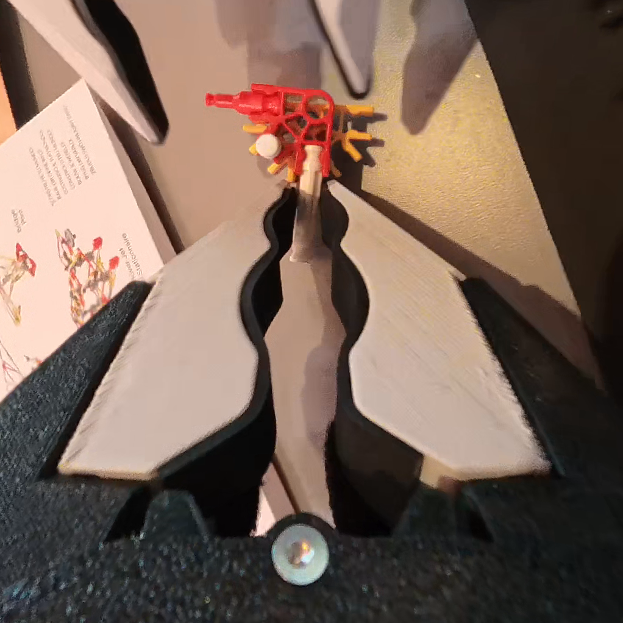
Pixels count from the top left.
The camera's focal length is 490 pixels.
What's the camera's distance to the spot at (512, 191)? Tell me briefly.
Around 130 mm.
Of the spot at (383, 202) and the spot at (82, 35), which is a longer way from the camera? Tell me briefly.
It's the spot at (383, 202).
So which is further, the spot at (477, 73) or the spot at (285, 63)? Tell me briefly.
Farther: the spot at (285, 63)
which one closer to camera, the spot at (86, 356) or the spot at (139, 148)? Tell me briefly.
The spot at (86, 356) is closer to the camera.
